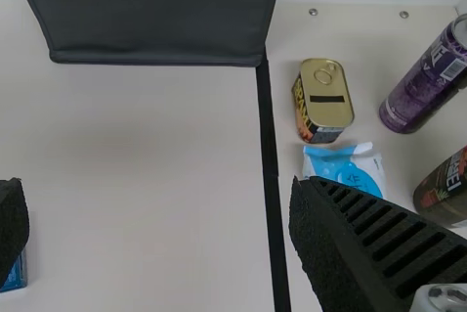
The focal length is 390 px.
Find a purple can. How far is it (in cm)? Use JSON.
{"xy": [464, 51], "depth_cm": 37.1}
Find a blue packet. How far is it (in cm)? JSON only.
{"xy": [354, 166], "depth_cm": 42.1}
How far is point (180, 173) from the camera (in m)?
0.472
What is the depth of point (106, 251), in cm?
43.1
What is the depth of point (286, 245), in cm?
43.8
